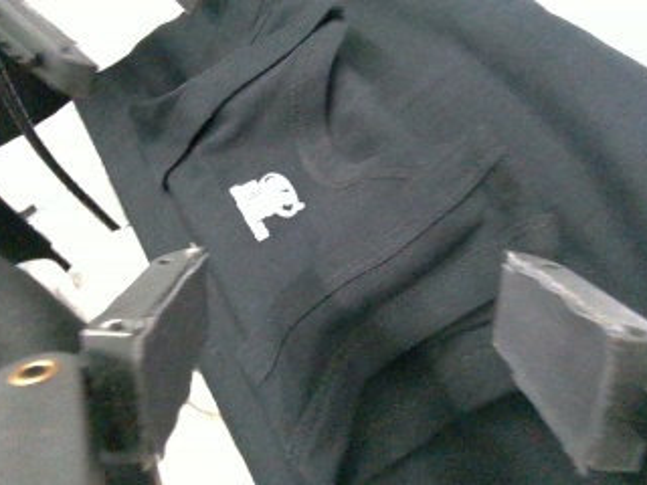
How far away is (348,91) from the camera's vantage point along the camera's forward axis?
21.3 centimetres

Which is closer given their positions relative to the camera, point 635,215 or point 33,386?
point 33,386

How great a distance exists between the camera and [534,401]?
0.286 feet

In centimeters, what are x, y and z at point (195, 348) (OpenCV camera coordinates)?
(-2.7, 2.2, 9.0)

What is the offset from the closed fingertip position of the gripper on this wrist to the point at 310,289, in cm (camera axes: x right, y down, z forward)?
(-1.0, 1.2, 6.3)

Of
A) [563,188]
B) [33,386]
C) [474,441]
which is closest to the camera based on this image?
[33,386]

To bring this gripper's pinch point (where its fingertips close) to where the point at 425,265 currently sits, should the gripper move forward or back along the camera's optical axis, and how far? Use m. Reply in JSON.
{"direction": "forward", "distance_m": 0.051}

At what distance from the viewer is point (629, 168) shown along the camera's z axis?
0.159 metres

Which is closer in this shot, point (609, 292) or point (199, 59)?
point (609, 292)

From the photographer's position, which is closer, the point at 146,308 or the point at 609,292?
the point at 146,308

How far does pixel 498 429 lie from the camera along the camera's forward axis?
0.136 metres

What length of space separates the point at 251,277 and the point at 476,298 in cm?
9.0

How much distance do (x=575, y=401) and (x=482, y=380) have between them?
6.8 cm

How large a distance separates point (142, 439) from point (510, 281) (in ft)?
0.254

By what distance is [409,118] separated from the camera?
0.197 metres

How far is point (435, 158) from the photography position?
183mm

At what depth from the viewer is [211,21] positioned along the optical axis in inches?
10.68

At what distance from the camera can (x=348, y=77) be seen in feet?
0.712

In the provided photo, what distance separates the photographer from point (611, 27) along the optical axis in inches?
7.45

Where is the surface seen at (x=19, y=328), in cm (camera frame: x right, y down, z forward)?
(-16.4, 4.6, 22.9)

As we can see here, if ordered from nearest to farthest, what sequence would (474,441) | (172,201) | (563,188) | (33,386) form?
(33,386), (474,441), (563,188), (172,201)

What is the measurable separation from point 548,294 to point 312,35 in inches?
6.28

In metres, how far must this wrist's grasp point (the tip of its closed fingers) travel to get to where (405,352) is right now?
0.057

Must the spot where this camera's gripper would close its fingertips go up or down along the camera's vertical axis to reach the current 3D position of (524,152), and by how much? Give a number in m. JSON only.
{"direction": "up", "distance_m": 0.041}

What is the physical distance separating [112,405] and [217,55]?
234mm

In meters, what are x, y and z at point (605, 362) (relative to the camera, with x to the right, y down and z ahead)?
(0.043, 0.018, 0.068)

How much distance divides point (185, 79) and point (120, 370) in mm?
229
